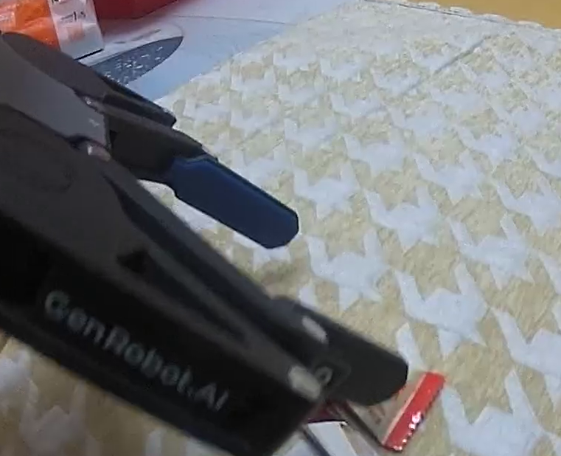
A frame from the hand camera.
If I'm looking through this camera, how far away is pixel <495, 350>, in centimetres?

19.4 cm.

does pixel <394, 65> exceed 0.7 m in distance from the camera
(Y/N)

N.

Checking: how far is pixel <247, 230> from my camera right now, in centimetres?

21.5 cm.

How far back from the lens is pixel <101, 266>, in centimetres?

8.2 cm.

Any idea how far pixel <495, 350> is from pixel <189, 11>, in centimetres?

56.3 cm.

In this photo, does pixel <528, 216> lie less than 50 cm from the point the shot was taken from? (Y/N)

Y.

